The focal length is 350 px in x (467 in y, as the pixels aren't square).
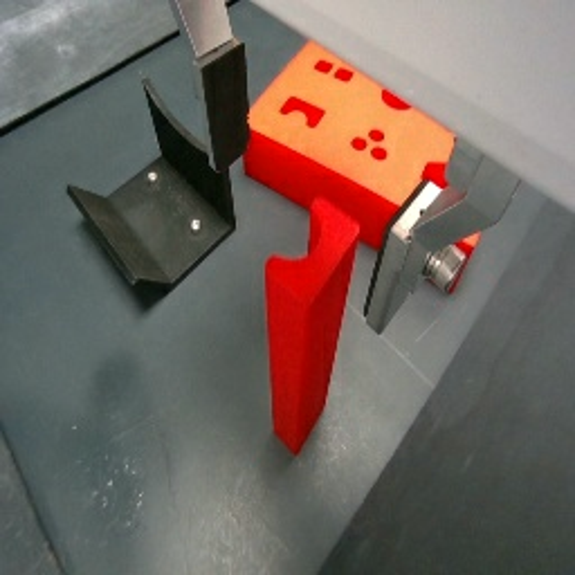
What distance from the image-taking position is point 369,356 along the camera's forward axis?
28.6 cm

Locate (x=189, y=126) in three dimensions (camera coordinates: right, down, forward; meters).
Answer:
(-0.110, -0.146, 0.422)

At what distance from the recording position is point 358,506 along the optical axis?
0.777 ft

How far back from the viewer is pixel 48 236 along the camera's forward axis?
0.348 m

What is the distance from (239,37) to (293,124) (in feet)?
0.821

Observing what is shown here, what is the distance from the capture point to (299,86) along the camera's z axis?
14.50 inches

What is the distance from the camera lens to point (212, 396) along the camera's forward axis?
273 mm

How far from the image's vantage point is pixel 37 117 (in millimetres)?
436

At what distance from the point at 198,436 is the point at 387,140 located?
0.256m

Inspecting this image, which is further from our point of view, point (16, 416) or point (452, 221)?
point (16, 416)

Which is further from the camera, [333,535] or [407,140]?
[407,140]

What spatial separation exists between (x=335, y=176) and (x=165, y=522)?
24.3 centimetres

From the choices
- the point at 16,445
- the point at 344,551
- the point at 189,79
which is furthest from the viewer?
the point at 189,79

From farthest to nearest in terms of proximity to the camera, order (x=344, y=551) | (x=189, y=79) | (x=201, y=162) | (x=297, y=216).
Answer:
1. (x=189, y=79)
2. (x=297, y=216)
3. (x=201, y=162)
4. (x=344, y=551)

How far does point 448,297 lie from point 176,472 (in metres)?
0.249

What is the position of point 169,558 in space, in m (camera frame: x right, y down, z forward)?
(-0.072, 0.132, 0.225)

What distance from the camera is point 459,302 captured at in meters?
0.307

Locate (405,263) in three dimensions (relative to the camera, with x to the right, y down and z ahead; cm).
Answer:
(4.1, -0.6, 11.6)

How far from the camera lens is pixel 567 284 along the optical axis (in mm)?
254

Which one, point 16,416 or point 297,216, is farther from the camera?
point 297,216

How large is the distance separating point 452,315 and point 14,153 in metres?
0.491

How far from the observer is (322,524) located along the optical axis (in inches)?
9.15

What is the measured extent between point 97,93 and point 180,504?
41.3 cm
